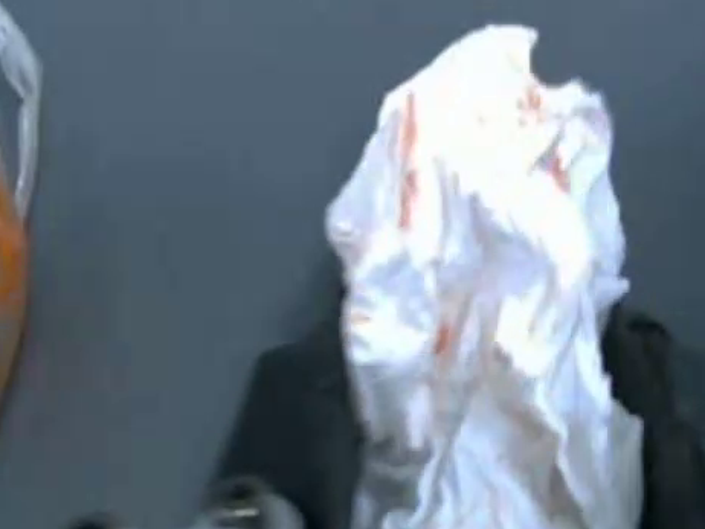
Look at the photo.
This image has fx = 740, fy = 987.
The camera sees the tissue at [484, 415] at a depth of 11cm.
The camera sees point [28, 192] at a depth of 15cm.
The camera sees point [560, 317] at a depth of 10cm.
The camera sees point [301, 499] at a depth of 9cm.
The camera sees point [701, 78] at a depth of 16cm.
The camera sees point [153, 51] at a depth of 17cm.
